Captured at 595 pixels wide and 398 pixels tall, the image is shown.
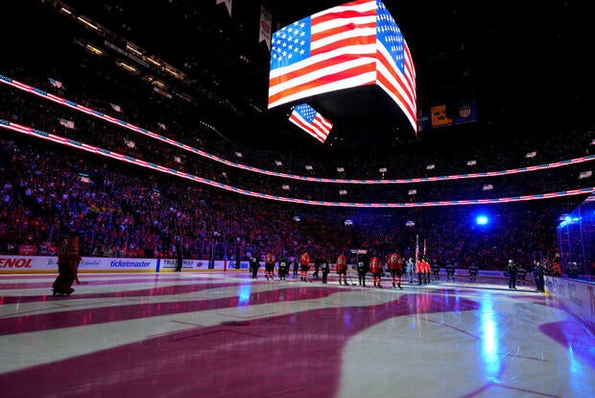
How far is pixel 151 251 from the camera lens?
83.1 ft

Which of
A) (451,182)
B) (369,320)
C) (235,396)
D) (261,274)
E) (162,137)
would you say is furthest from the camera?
(451,182)

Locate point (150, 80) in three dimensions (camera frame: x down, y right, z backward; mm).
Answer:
(-11814, -14684, -33031)

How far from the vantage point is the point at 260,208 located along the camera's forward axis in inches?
1887

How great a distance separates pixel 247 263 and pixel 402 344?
95.8 feet

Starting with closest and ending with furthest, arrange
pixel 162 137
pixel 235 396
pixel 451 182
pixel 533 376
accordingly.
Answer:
pixel 235 396 → pixel 533 376 → pixel 162 137 → pixel 451 182

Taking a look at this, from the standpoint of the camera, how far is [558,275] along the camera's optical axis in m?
13.0

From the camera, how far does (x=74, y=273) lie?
945cm

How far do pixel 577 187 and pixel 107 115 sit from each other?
2042 inches

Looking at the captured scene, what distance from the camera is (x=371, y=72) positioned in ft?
38.5

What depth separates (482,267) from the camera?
130 feet

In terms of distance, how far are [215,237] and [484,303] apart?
26.4 m

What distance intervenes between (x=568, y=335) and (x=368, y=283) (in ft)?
53.6

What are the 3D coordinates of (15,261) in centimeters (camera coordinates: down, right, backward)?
(334, -1498, -1762)

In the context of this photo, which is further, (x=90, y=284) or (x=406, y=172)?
(x=406, y=172)

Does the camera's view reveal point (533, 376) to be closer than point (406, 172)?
Yes

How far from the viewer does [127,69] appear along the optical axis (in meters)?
31.0

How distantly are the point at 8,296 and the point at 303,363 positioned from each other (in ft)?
29.6

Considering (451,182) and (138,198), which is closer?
(138,198)

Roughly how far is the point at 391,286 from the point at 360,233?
3151 cm

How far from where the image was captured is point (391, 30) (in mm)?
13141

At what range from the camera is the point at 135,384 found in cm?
310

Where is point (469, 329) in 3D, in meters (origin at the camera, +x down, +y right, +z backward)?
(2.58, 3.42, -6.59)
